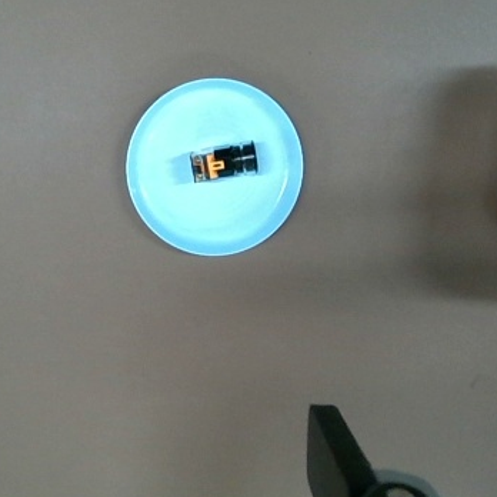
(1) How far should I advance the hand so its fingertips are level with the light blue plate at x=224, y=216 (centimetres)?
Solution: 44.4 centimetres
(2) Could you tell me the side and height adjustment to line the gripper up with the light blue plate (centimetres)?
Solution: 5.8 centimetres right, then 3.4 centimetres up
